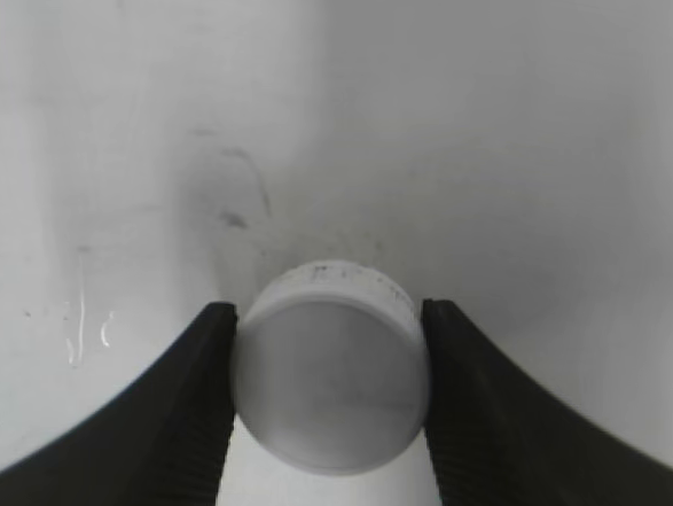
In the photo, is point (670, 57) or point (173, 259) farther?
point (173, 259)

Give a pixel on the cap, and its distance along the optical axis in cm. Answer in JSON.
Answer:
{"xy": [331, 367], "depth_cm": 10.7}

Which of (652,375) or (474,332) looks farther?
(652,375)

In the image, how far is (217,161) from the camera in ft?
0.403

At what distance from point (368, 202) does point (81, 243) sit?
2.65 inches

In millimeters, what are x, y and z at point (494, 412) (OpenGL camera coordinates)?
(22, -22, -79)

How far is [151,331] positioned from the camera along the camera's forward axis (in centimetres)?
13.7

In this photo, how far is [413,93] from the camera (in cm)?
11.6

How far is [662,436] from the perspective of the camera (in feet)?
0.435

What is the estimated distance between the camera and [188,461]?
84 mm

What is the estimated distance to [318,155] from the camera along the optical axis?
121mm

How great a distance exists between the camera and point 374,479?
0.143 meters

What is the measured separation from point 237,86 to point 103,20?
0.031m

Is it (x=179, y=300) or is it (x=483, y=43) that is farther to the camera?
(x=179, y=300)

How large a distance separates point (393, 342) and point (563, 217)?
4.7 centimetres

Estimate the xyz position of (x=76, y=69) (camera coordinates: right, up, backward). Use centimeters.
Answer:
(-5.6, 4.0, -12.0)

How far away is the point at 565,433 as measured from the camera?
74mm

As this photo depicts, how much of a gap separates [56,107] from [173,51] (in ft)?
0.096
